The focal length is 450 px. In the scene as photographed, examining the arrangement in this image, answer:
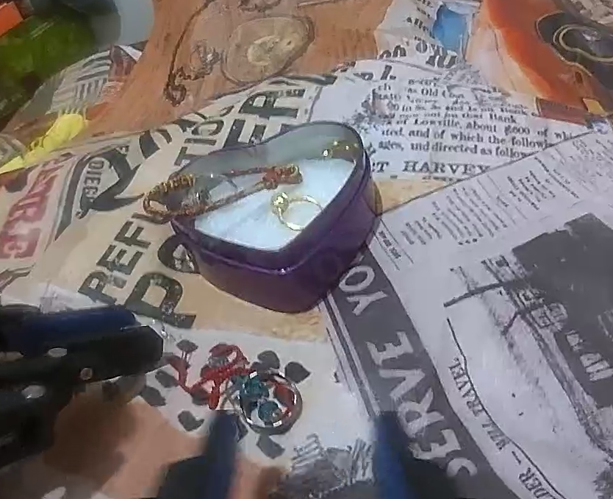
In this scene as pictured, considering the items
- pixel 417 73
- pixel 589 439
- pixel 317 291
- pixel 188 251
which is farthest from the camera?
pixel 417 73

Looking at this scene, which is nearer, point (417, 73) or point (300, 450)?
point (300, 450)

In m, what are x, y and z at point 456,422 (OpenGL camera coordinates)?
(0.051, -0.057, -0.138)

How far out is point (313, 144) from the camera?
234 mm

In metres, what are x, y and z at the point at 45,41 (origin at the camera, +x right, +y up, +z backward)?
(-0.930, 0.794, -1.336)

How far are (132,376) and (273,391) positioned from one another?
60mm

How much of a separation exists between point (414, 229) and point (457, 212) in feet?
0.080

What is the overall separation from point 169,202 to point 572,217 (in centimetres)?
19.5

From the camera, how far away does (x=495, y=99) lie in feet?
0.913

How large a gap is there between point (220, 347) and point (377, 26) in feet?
1.439

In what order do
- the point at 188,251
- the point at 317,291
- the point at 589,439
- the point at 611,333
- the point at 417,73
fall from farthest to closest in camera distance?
the point at 417,73 → the point at 188,251 → the point at 317,291 → the point at 611,333 → the point at 589,439

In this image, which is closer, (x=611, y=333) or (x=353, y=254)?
(x=611, y=333)

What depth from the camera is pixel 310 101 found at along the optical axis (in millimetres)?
297

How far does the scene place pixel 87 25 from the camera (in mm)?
1508

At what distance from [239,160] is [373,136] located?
83 mm

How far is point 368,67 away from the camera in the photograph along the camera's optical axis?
1.306 feet

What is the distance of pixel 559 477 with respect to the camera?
106mm

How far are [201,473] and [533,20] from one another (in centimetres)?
66.1

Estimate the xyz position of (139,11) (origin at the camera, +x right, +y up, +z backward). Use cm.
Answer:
(-62.4, 93.4, -149.3)

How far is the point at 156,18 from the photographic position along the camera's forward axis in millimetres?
660

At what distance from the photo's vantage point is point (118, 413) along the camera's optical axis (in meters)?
0.158

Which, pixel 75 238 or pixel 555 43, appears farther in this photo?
pixel 555 43

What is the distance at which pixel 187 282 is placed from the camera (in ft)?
0.719
